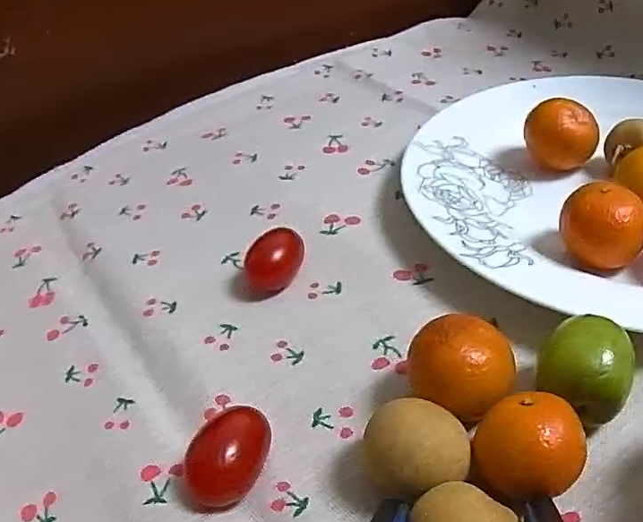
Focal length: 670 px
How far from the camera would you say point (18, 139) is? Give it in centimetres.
38.1
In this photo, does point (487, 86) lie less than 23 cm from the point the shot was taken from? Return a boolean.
false
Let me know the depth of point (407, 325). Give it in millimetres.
224
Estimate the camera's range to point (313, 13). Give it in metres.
0.426
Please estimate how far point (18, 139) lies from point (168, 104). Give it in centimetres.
9.9
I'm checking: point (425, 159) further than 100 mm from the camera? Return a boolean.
true
